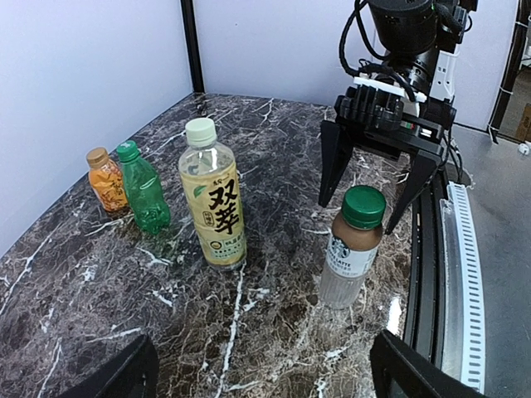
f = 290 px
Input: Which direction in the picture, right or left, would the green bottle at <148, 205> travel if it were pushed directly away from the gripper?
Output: left
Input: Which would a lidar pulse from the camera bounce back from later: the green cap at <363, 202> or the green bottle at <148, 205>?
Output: the green bottle
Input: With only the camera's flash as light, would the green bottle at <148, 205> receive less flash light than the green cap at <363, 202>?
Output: yes
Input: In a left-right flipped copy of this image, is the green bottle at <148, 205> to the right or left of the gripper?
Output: right
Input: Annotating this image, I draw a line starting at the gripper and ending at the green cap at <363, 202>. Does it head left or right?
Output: right
